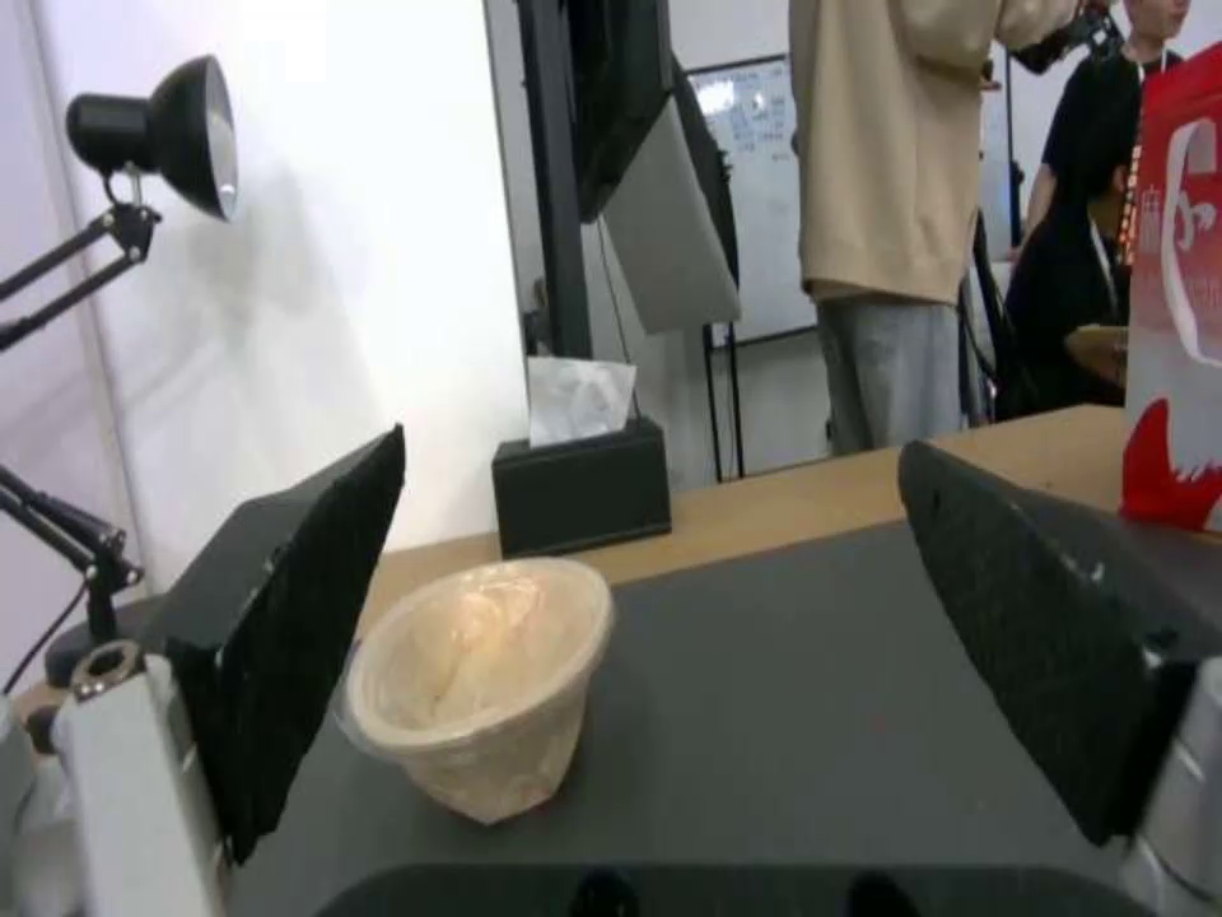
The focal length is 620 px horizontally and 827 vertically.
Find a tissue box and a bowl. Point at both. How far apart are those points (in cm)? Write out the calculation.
Tissue box: pixel (596, 492), depth ≈ 70.9 cm
Bowl: pixel (465, 689), depth ≈ 40.4 cm
Gap in the image plane ≈ 11.7 cm
Depth gap = 70.9 − 40.4 = 30.5 cm
Total distance = √(gap in the image plane² + depth gap²) = √(11.7² + 30.5²) = 32.7 cm
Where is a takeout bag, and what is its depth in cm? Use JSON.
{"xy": [1172, 454], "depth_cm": 49.9}
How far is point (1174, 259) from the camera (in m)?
0.461
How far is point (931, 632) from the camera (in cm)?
45.6
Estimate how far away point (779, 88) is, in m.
2.722
